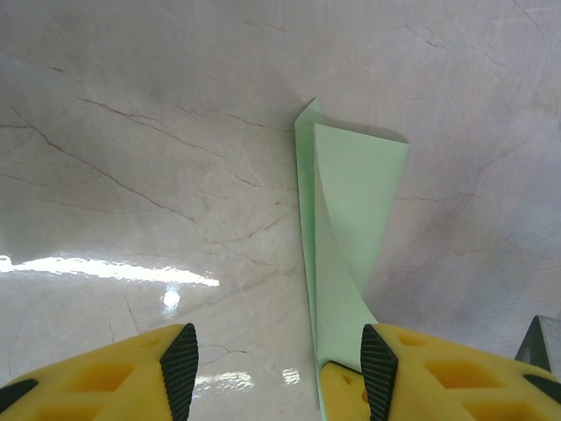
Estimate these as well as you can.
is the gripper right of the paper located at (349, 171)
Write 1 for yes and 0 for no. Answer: 0
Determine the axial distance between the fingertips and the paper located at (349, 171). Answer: Something like 92 mm.
